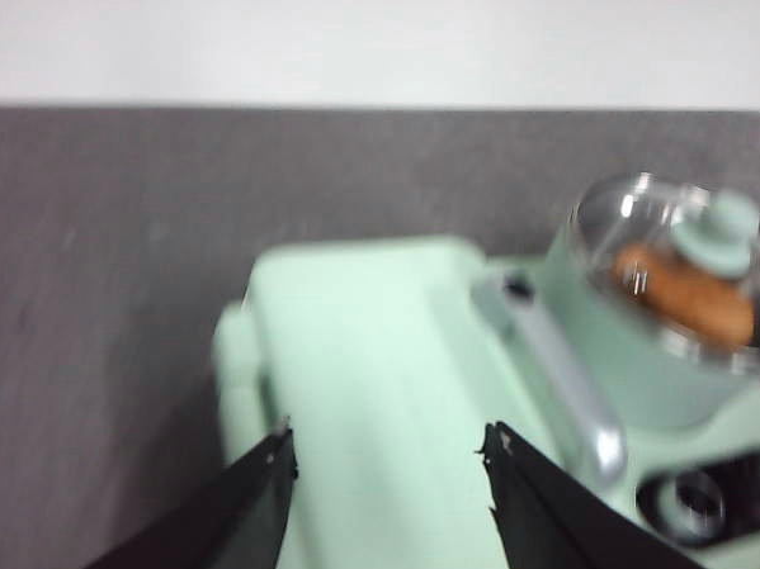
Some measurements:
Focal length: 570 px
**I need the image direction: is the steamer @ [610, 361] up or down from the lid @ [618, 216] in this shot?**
Down

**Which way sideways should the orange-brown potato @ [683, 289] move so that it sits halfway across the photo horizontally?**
Left

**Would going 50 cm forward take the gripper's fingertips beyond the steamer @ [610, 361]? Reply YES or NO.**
YES

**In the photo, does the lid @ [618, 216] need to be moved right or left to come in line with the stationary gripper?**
Left

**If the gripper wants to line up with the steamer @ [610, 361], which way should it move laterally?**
Right

